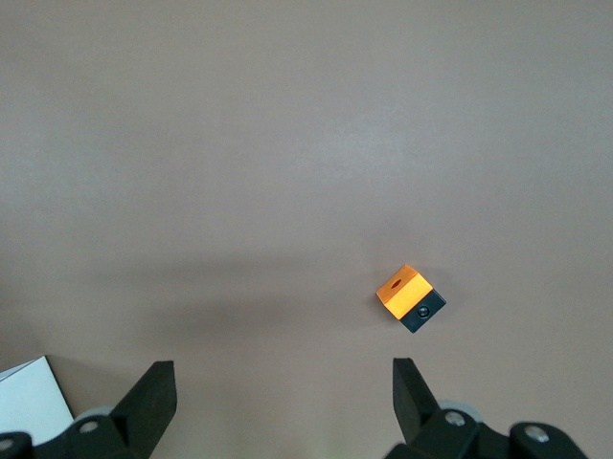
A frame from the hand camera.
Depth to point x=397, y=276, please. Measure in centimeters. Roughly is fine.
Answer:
Somewhere near 61 centimeters.
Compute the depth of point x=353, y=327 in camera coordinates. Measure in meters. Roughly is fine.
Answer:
That's 0.64 meters.
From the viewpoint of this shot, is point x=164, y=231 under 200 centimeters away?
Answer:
Yes.
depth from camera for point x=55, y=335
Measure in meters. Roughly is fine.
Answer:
Maybe 0.64 meters.
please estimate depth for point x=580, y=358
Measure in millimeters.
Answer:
Somewhere near 639 millimeters.
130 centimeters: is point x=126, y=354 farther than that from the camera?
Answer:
No.
